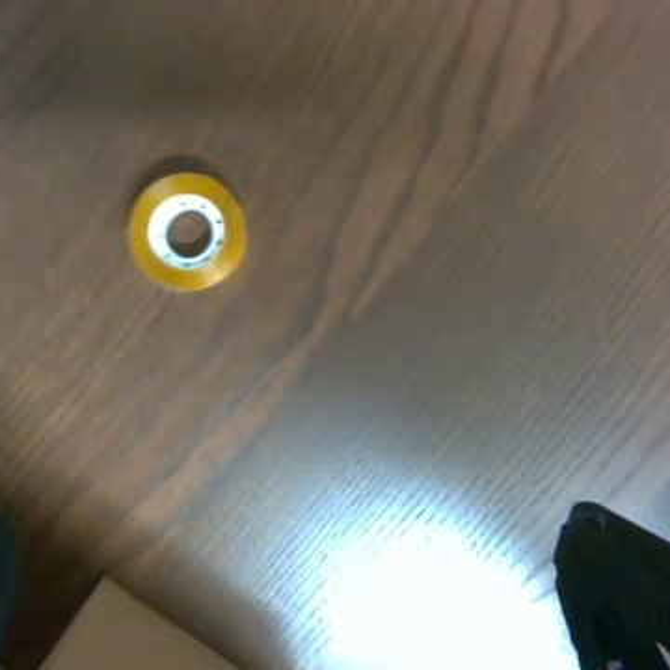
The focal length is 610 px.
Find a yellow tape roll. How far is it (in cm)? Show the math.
Location: (185, 192)
Edges: (187, 174), (187, 291)
Size in the image = 291 - 174 = 117 px
Actual size: about 5.7 cm
Distance from the camera = focal length * actual size / size in the image = 610 * 5.7 / 117 = 29.7 cm
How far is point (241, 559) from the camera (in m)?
0.32
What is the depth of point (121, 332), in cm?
31.0
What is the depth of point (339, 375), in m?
0.31
